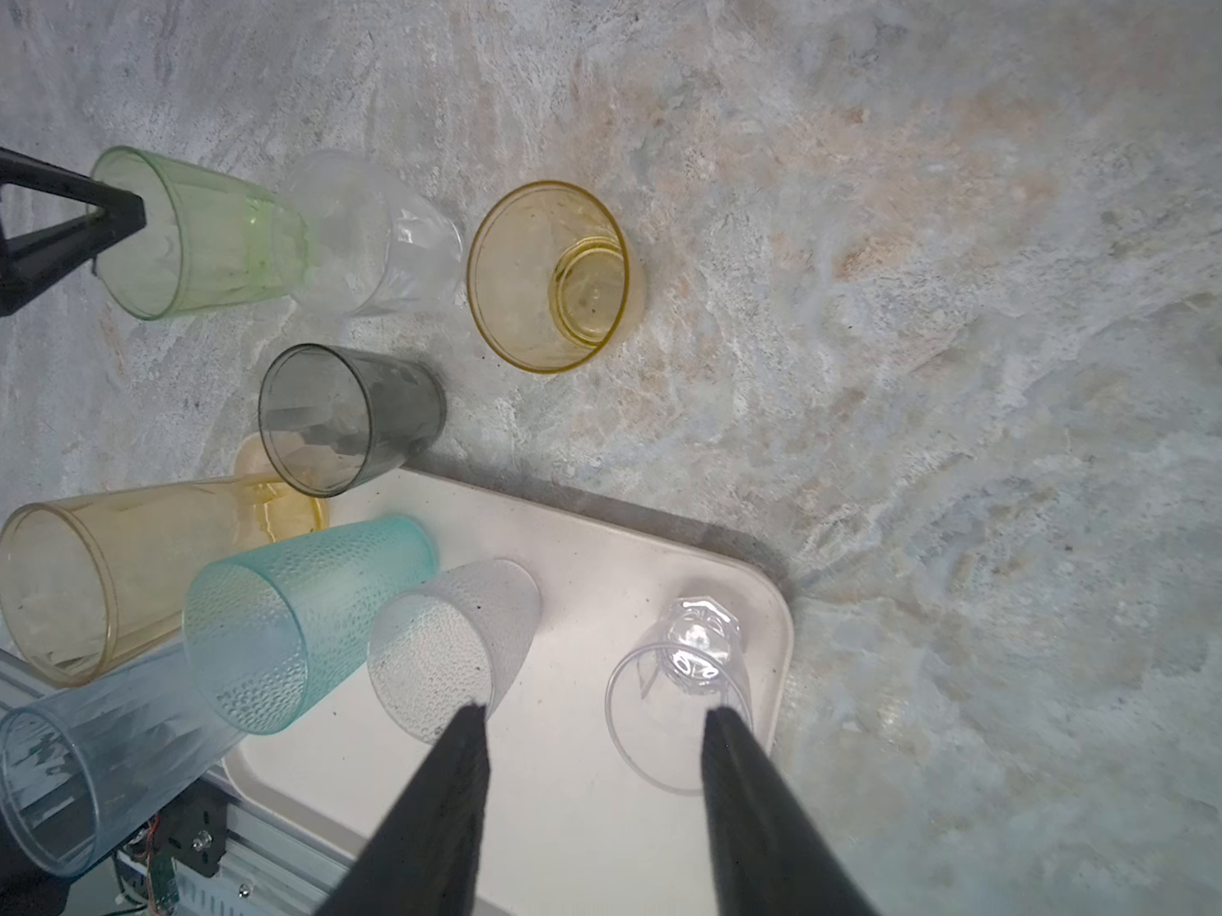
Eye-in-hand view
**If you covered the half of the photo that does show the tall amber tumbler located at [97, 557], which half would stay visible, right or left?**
right

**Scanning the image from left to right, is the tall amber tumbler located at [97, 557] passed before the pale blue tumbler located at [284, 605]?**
yes

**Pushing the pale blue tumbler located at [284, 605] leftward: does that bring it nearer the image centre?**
no

